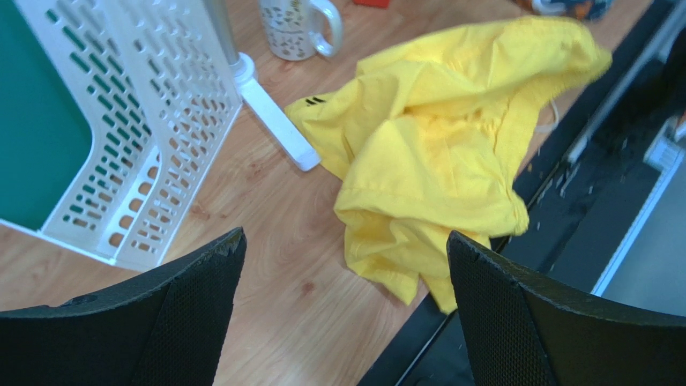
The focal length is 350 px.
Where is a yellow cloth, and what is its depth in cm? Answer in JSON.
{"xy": [394, 141], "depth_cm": 35.1}
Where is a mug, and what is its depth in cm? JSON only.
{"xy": [291, 16], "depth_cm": 43.8}
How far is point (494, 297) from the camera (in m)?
0.103
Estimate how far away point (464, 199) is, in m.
0.384
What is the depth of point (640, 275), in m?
0.443
